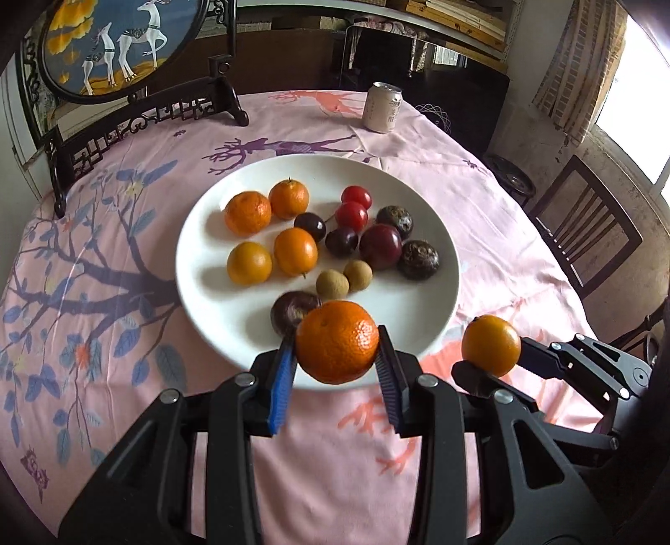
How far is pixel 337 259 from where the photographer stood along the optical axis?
0.240m

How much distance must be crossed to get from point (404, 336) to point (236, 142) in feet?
1.181

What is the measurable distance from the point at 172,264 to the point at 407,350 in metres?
0.225

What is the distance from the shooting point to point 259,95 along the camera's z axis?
1.628ft

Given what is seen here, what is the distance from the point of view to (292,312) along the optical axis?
181 mm

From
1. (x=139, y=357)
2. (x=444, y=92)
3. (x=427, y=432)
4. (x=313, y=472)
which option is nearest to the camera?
(x=427, y=432)

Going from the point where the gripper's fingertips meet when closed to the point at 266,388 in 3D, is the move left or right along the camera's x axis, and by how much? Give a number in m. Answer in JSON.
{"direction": "left", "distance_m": 0.022}

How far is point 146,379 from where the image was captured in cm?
15.2

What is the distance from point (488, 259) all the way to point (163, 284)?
35.5cm

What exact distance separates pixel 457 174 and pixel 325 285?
31.9 centimetres

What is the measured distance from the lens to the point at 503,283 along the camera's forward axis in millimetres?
258

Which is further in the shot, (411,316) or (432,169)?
(432,169)

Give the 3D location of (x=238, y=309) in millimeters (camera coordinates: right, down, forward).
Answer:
(-78, 35, 196)

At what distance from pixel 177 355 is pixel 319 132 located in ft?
1.272

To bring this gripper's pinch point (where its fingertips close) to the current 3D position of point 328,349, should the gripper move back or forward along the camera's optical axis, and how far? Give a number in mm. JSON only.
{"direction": "back", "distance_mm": 31}

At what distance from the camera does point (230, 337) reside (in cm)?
16.8

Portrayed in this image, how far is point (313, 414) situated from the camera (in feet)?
0.544

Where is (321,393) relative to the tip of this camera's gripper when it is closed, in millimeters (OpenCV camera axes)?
(-10, 61, 45)

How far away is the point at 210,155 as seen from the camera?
32.2 cm

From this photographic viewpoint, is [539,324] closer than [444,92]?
Yes

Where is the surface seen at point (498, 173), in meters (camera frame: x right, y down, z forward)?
(0.840, -0.474, 1.070)

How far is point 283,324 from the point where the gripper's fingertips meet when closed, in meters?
0.059

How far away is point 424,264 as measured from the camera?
224mm

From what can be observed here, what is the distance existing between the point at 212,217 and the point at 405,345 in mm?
210

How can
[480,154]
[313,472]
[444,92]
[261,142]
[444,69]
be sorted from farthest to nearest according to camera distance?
[444,69]
[480,154]
[444,92]
[261,142]
[313,472]

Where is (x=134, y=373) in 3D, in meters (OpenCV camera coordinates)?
(-0.167, 0.089, 0.151)

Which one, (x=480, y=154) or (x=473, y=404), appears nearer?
(x=473, y=404)
